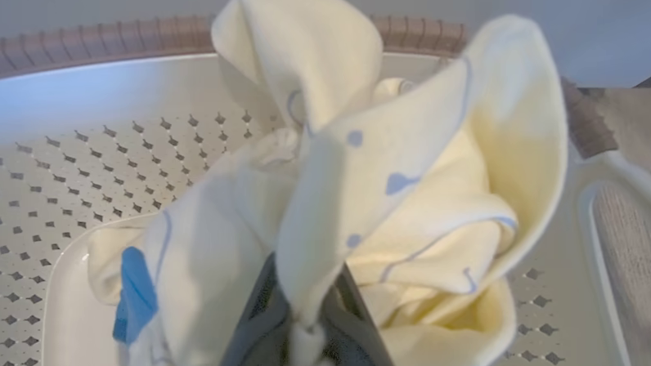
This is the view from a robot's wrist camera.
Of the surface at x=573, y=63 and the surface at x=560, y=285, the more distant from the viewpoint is the surface at x=573, y=63.
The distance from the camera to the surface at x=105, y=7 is 0.197 m.
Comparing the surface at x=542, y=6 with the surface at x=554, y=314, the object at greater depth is the surface at x=542, y=6.
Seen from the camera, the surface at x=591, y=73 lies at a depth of 0.297 m.
